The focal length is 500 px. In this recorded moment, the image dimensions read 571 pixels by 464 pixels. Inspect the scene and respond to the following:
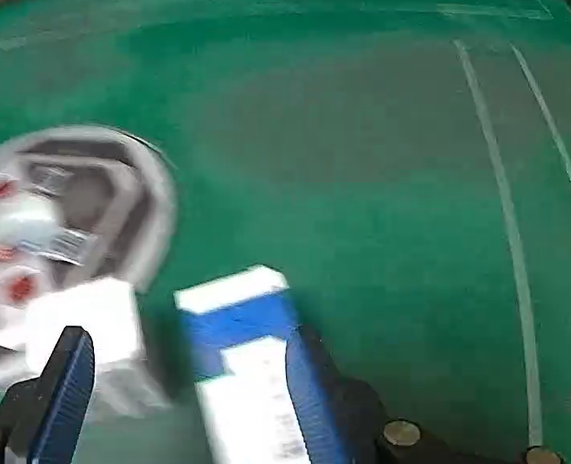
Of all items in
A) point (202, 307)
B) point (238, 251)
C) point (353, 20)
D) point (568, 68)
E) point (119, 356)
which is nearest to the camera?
point (119, 356)

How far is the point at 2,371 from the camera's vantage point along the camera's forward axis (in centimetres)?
19.4

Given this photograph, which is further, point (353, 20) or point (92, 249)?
point (353, 20)

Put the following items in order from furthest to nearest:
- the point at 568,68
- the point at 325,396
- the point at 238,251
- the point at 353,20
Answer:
the point at 353,20 → the point at 568,68 → the point at 238,251 → the point at 325,396

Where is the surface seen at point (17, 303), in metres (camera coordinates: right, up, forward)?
(-0.132, -0.038, 0.219)

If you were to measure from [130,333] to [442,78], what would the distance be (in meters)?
0.261

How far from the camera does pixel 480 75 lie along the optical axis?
309mm

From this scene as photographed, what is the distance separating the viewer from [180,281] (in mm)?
223

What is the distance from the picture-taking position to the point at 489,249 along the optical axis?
0.218 m

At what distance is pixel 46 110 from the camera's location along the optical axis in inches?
13.31

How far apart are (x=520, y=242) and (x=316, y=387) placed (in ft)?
0.544

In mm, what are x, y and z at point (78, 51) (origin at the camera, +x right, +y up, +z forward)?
(-185, 166, 400)

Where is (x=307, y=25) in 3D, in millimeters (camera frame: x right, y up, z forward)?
(23, 166, 376)

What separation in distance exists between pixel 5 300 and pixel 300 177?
16.7cm

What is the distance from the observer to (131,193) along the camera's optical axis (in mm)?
264

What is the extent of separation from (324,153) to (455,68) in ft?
0.421

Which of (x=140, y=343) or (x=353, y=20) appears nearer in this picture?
(x=140, y=343)

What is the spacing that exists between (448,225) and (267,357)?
0.121m

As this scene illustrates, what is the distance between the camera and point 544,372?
17.5cm

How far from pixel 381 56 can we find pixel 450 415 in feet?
0.826

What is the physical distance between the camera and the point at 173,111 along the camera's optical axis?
1.028 ft

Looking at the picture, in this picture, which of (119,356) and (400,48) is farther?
(400,48)

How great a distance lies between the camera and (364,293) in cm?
21.0
